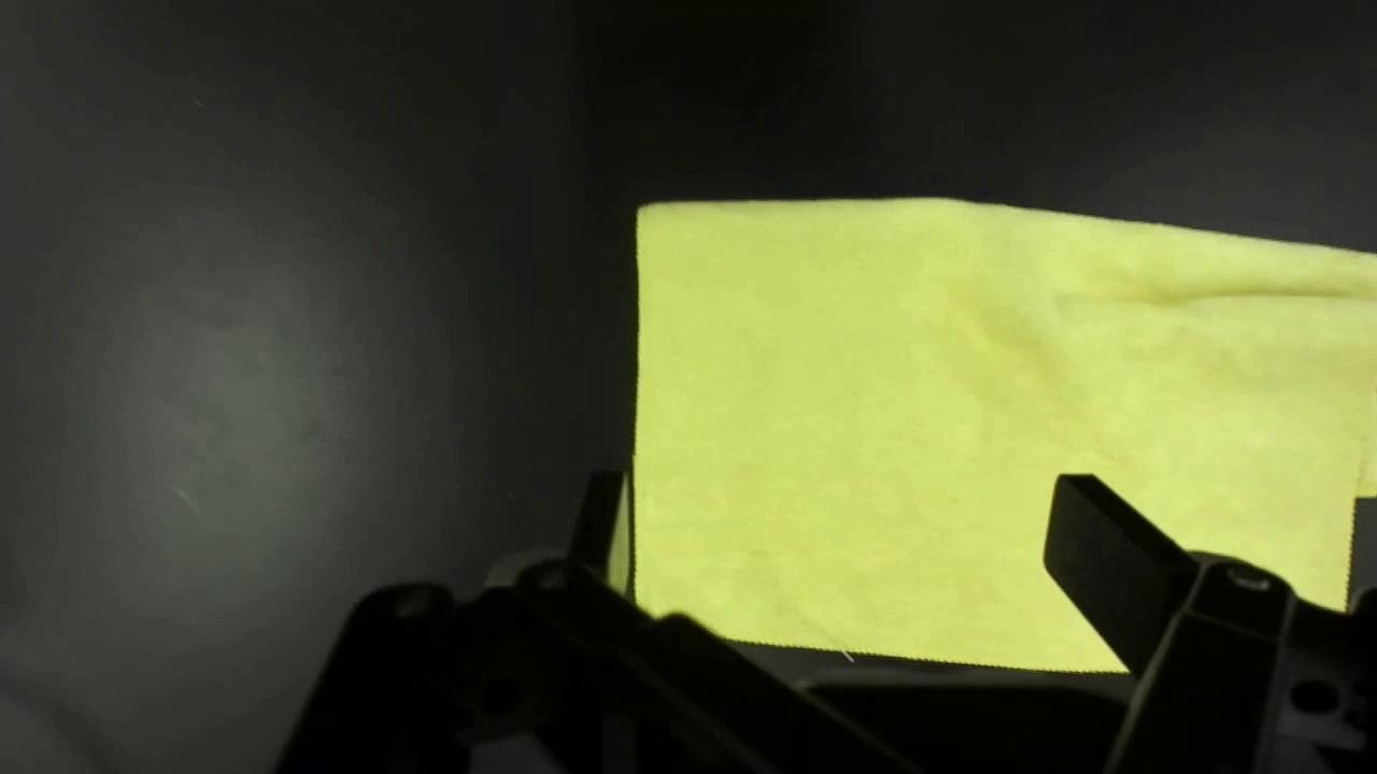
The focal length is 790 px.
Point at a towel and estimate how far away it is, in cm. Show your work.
Pixel: (860, 409)
Edge pixels: (994, 665), (1012, 207)
Span in the image = √((1012 - 994)² + (665 - 207)²) = 458 px
True span ≈ 19.0 cm
Distance from the camera = focal length · true span / span in the image = 790 · 19.0 / 458 = 32.8 cm
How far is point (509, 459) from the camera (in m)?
0.367
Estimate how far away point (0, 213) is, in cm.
36.1
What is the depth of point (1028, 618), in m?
0.332
